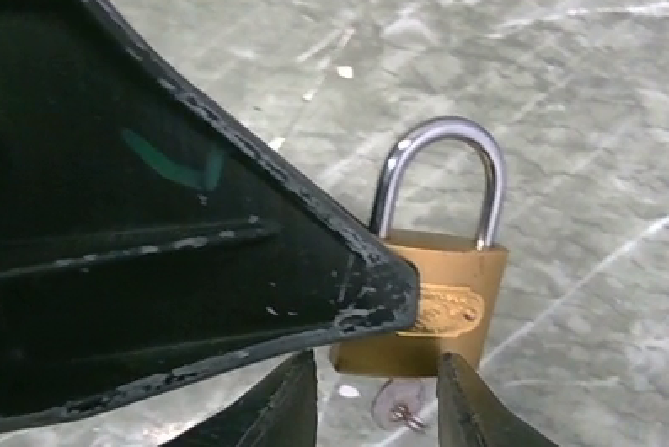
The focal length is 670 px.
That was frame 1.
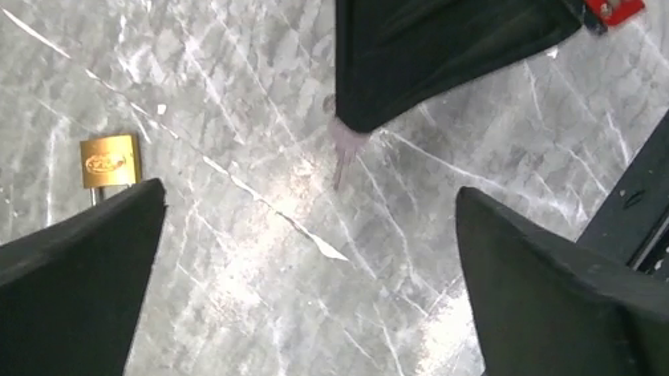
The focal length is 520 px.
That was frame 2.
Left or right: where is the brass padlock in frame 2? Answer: Left
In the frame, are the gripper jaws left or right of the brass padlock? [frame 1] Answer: Left
